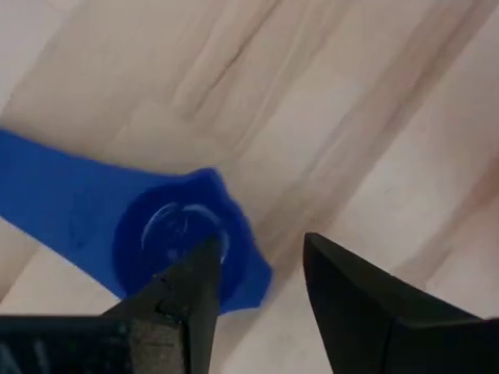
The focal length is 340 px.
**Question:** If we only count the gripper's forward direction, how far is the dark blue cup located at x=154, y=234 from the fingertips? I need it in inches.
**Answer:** Approximately 0.8 in.

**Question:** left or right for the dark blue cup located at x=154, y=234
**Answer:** Left.

